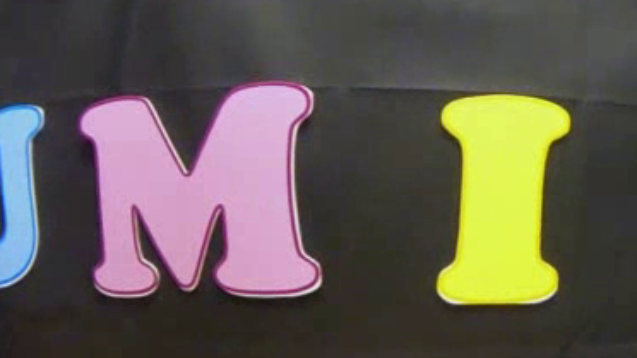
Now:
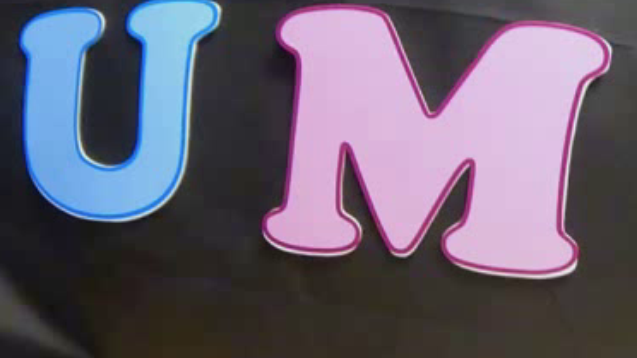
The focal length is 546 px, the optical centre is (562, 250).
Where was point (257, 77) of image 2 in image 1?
[76, 161]
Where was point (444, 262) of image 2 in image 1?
[220, 292]
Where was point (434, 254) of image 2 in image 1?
[211, 285]
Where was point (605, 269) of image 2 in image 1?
[351, 282]
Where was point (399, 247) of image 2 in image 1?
[185, 283]
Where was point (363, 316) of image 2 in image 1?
[178, 344]
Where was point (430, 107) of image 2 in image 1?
[186, 167]
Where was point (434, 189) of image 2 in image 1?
[199, 232]
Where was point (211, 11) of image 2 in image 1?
[37, 114]
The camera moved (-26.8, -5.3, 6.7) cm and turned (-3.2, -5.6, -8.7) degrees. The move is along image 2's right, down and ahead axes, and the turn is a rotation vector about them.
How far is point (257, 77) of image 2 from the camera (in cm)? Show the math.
Same point in image 1: (76, 161)
Lens distortion: too large to triangulate
Depth ≈ 53.1 cm
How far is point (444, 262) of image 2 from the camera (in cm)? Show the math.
Same point in image 1: (220, 292)
Lens distortion: too large to triangulate
Depth ≈ 62.0 cm
